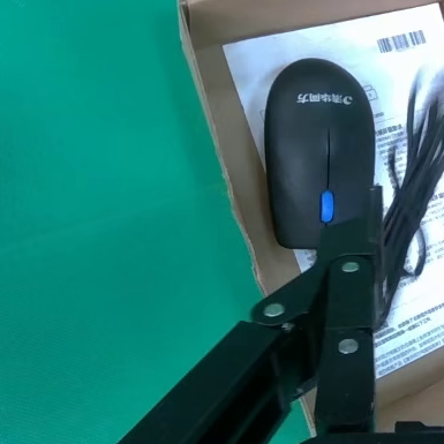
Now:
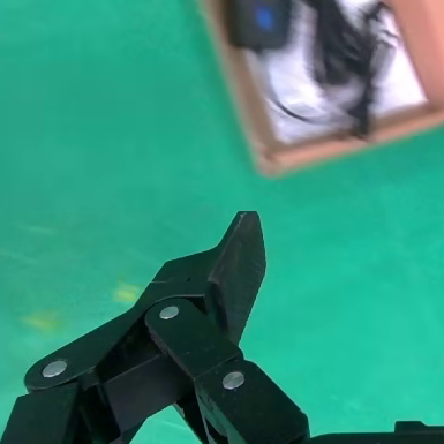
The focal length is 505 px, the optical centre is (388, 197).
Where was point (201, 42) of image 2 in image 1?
[226, 243]
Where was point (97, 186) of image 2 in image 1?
out of view
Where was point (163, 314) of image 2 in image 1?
on the gripper
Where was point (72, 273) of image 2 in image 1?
out of view
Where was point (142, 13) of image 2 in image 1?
[136, 208]
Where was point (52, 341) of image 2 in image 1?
out of view
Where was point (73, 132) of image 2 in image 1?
[19, 428]
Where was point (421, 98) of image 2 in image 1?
out of view
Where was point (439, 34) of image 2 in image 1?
out of view
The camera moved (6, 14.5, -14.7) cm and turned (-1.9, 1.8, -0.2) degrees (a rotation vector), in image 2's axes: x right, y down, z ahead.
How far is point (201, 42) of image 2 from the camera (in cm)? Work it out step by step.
Same point in image 1: (226, 243)
Lens distortion: small
Corrected for the turn = (226, 243) rotated by (1.9, -1.8, 0.2) degrees = (209, 226)
Parallax in y = 226 - 42 = 184 px
Pixels from centre = 226 - 197 = 29 px
Depth = (focal length * move down - pixels from centre * move ahead) / parallax = (505 * 14.5 - 29 * (-14.7)) / 184 = (7322.5 - (-426.3)) / 184 = 7748.8 / 184 = 42.1 cm
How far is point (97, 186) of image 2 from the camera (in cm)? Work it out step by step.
Same point in image 1: out of view, so can't triangulate
Depth by eye: about 37.0 cm
